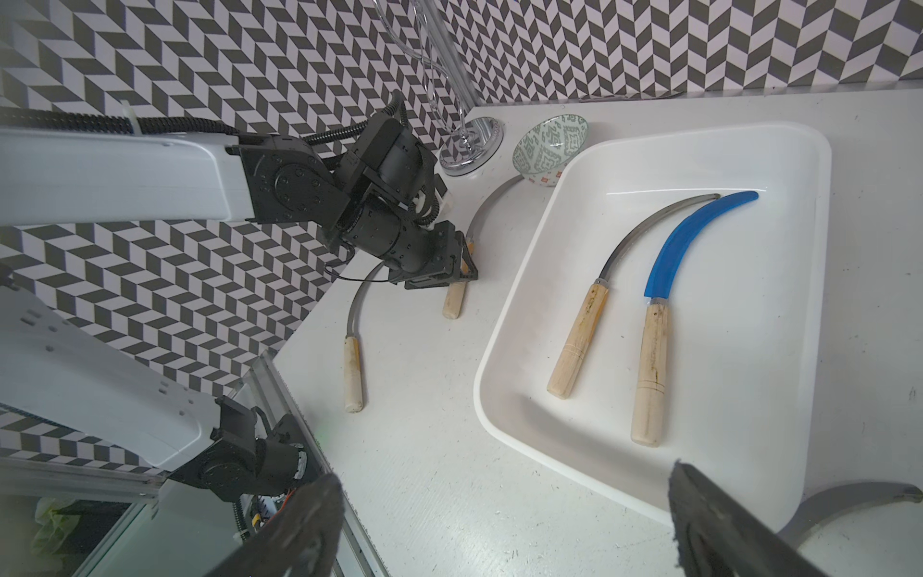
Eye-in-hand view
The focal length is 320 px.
Question: How far and in which direction is the blue-bladed sickle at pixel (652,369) from the gripper's fingertips? Give it as x, y, z in inches using camera axes x forward, y left, z up.
Answer: [8.0, -6.2, -0.4]

